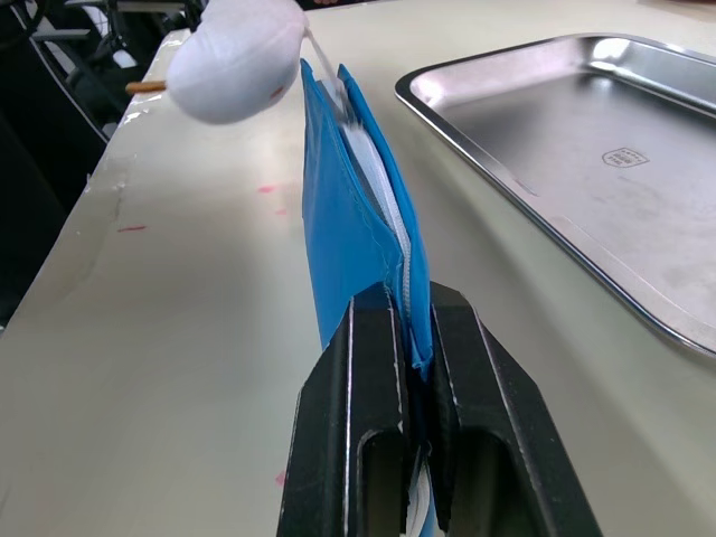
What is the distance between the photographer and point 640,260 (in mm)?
184

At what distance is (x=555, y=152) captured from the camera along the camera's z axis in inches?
10.31

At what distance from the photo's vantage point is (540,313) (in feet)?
0.55

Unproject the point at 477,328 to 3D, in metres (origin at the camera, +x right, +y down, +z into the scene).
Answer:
(0.020, 0.011, 0.072)

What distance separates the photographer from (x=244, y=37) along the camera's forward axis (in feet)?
0.52

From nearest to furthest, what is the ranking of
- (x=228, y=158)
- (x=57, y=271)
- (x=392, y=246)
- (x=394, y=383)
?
(x=394, y=383)
(x=392, y=246)
(x=57, y=271)
(x=228, y=158)

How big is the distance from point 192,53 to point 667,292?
202 millimetres

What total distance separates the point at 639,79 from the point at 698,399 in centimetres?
29.8

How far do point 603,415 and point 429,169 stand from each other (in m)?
0.16

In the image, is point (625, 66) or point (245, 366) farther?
point (625, 66)

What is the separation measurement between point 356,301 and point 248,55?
12.3cm

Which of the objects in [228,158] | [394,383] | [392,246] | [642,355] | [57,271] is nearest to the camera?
[394,383]

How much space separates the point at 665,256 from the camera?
0.607 feet

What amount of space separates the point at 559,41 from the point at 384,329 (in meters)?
0.37

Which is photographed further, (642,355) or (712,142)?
(712,142)

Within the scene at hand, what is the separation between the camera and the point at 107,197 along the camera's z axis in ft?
0.92

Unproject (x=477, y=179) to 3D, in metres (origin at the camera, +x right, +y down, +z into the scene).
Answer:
(0.068, -0.047, 0.245)

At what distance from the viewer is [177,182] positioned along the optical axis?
0.28 meters

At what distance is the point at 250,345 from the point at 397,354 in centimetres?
11.6

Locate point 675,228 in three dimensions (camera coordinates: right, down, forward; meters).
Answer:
(0.149, -0.016, 0.201)

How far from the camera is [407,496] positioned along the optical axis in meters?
0.06

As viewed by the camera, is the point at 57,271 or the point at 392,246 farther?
the point at 57,271

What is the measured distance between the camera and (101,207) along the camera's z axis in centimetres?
27.0
